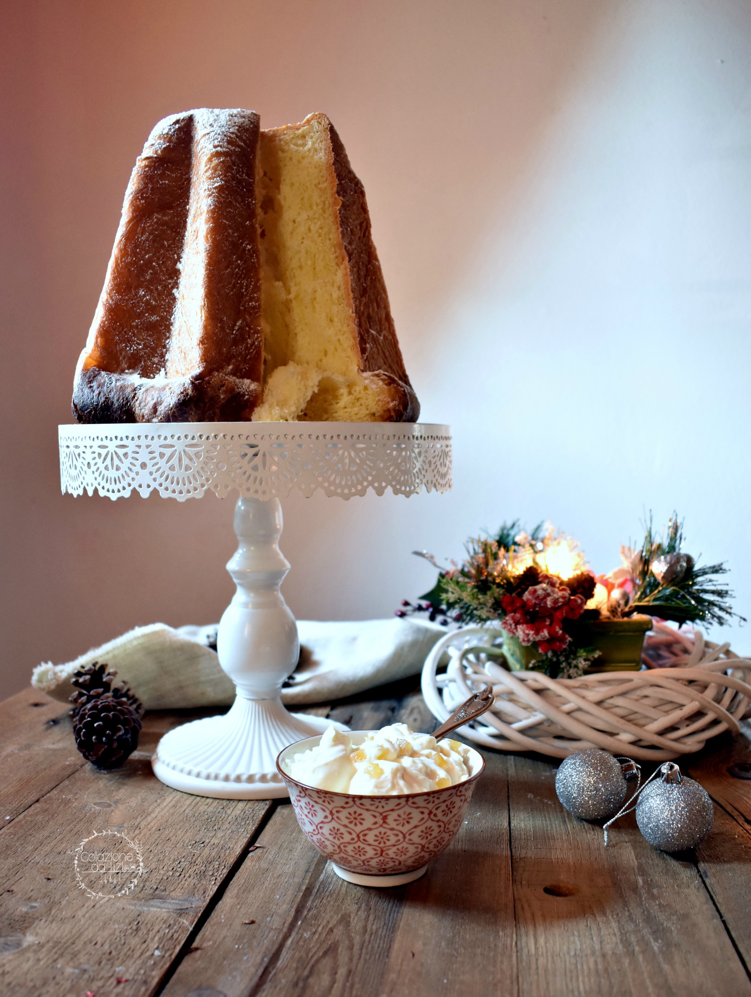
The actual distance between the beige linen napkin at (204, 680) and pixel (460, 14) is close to 85.8 cm.
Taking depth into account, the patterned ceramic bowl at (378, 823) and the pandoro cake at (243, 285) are 37.2 cm apart.
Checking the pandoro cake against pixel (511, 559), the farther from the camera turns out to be pixel (511, 559).
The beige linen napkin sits 98.1 cm from the camera.
